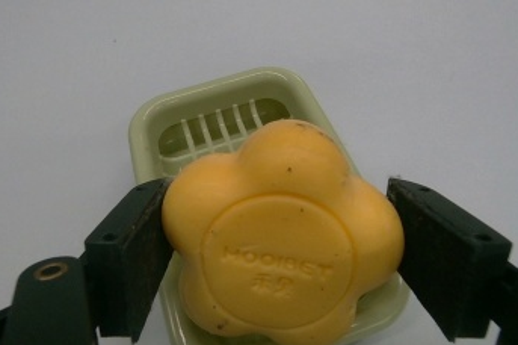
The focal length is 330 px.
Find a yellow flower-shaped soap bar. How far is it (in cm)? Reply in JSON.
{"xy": [284, 230], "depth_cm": 7.3}
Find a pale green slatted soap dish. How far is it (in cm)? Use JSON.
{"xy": [197, 121], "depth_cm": 16.0}
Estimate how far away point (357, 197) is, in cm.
7.5
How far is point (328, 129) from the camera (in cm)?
14.0
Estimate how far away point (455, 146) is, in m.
0.169
